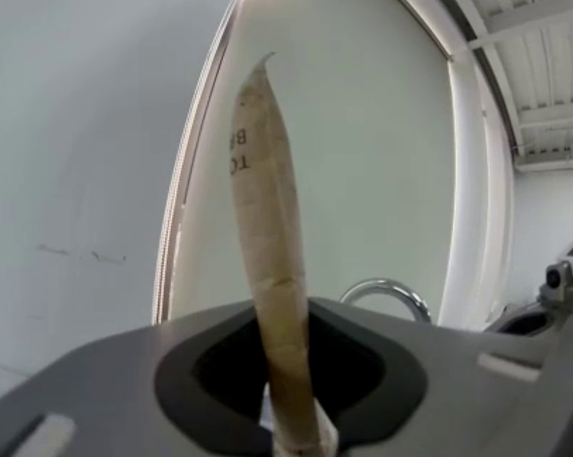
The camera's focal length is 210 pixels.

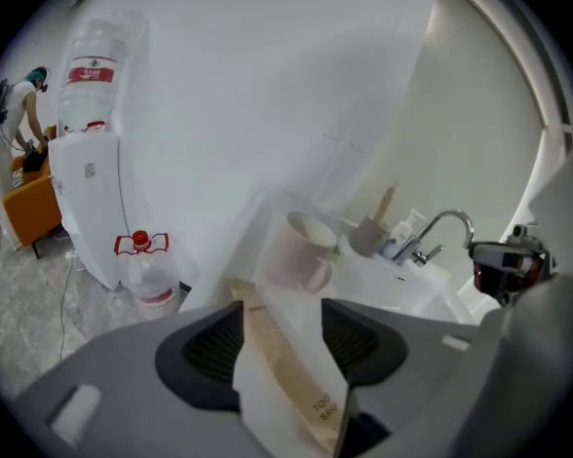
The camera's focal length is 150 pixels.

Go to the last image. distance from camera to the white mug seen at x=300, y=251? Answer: 180 mm
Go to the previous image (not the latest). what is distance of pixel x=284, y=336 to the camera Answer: 90 mm
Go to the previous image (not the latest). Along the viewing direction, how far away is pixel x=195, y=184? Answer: 392 mm
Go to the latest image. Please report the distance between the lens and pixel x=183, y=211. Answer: 508 mm
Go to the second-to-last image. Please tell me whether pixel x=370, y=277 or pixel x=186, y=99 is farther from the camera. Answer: pixel x=370, y=277
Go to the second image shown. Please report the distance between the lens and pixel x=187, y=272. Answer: 677 mm
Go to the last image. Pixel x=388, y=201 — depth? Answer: 296 mm
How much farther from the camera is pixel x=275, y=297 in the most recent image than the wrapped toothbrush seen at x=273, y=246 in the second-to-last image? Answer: 98 mm
